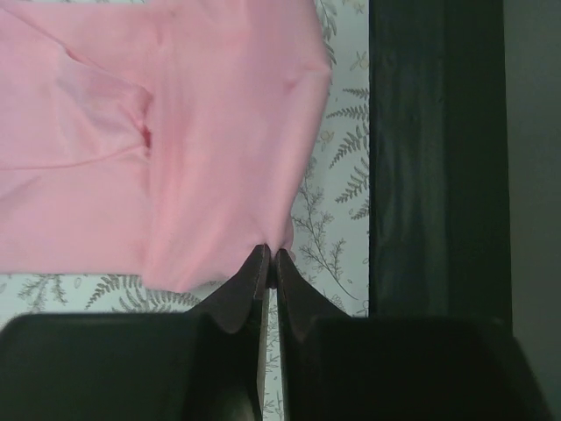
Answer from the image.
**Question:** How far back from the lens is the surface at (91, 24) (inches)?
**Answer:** 10 in

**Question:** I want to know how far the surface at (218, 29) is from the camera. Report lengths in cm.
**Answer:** 26 cm

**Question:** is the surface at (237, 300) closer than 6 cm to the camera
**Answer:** No

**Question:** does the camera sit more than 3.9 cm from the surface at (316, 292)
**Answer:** Yes

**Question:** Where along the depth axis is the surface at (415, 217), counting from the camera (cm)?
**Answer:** 29 cm

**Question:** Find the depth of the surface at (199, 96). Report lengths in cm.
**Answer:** 26 cm

